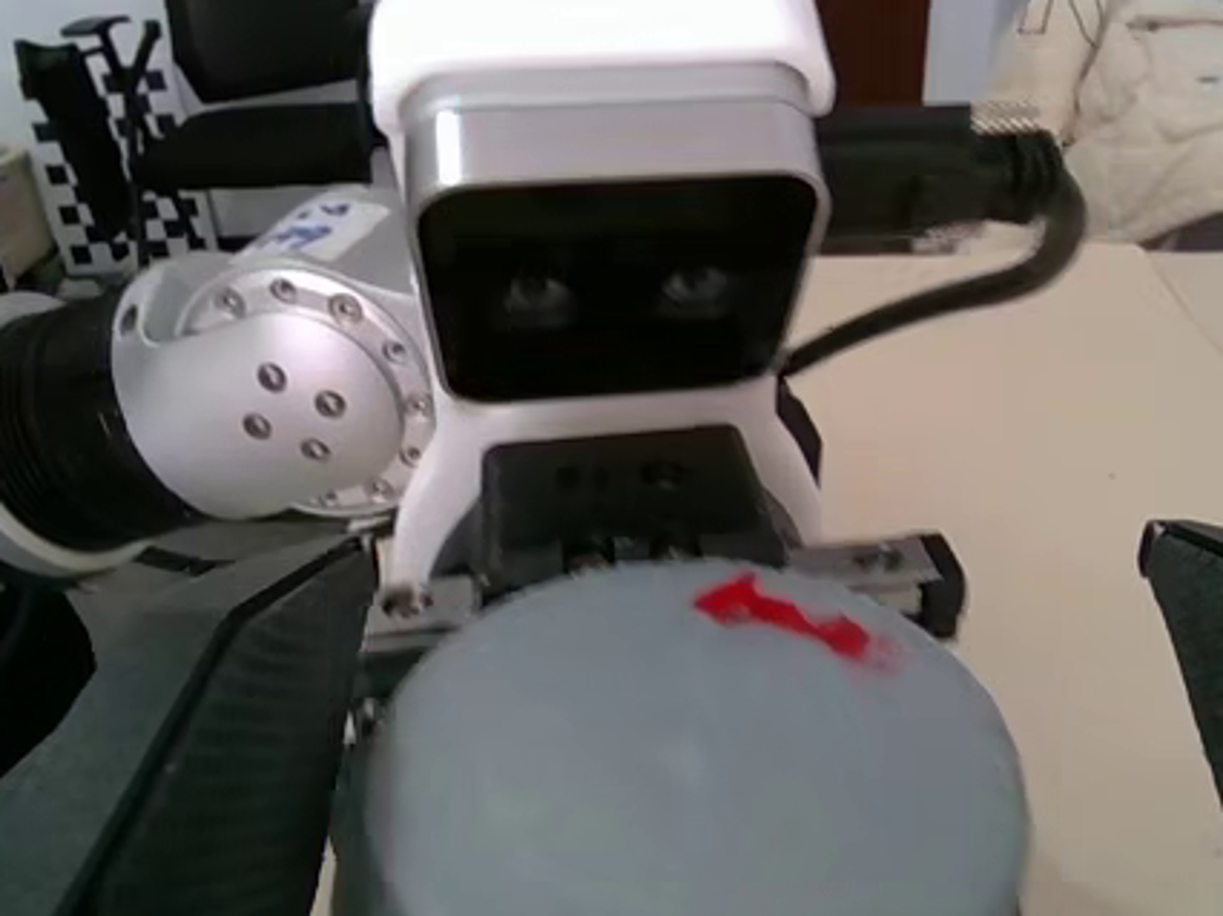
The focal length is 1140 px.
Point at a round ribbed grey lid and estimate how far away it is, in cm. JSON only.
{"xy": [704, 862], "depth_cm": 6.8}
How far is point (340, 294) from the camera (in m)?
0.21
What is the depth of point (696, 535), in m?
0.13
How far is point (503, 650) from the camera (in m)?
0.09
